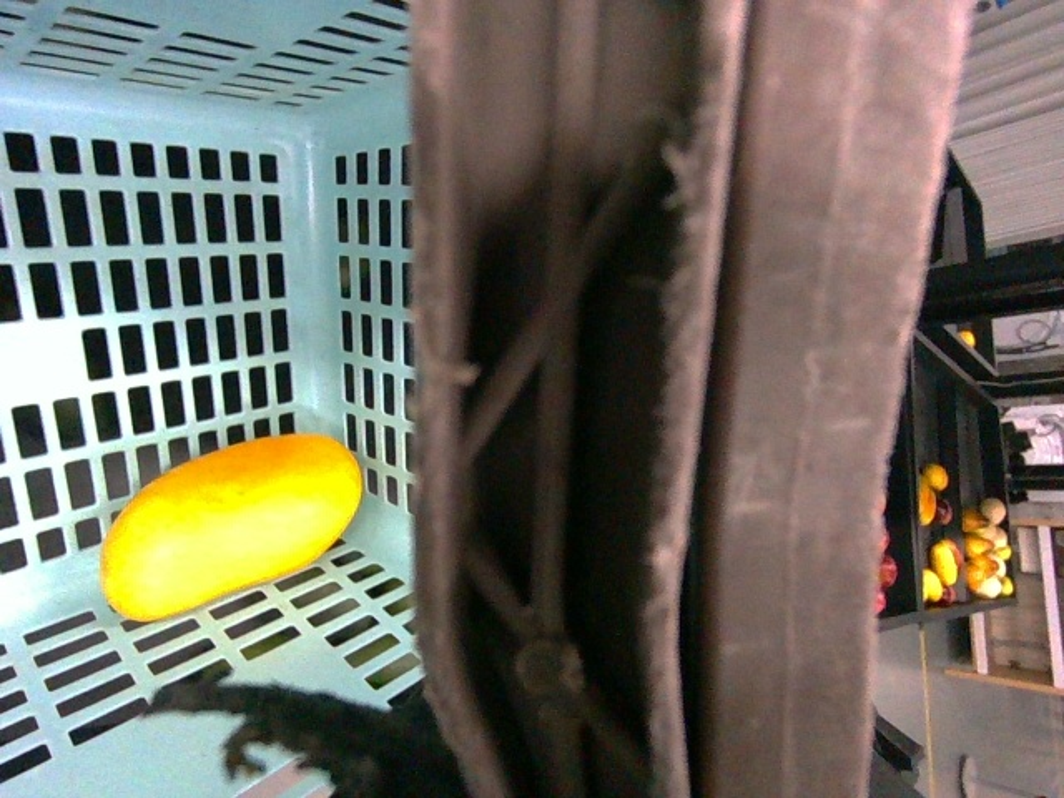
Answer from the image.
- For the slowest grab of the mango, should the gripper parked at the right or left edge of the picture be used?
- Right
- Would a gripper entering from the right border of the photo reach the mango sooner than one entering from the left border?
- No
